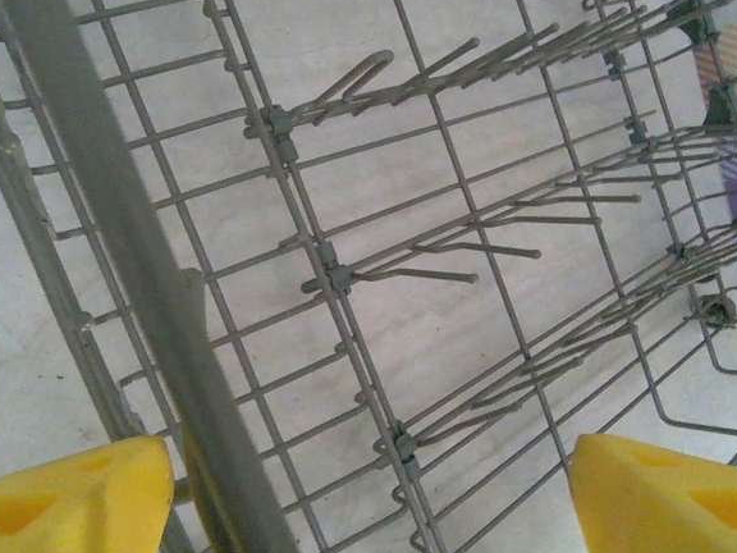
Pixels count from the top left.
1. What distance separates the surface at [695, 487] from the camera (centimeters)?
about 7.0 centimetres
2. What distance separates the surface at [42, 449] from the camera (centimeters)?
about 22.8 centimetres
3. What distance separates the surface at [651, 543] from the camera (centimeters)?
about 6.9 centimetres
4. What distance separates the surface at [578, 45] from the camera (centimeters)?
about 41.3 centimetres
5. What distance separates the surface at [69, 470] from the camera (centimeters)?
about 7.5 centimetres
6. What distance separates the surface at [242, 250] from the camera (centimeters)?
about 28.2 centimetres
